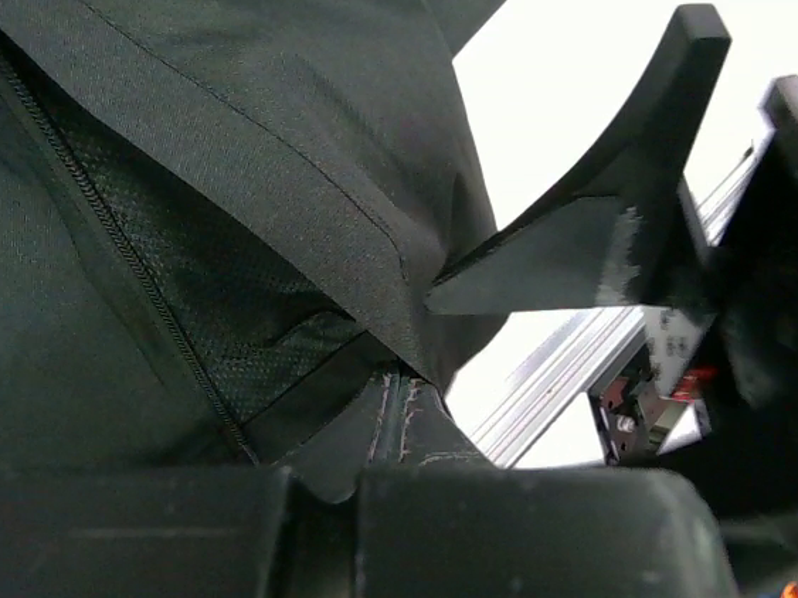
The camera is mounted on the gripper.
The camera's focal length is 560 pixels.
**Question:** In a straight line, how far is the zipper teeth at (16, 82) from the fingertips? In cm, please. Leave out the unit.
**Answer:** 14.5

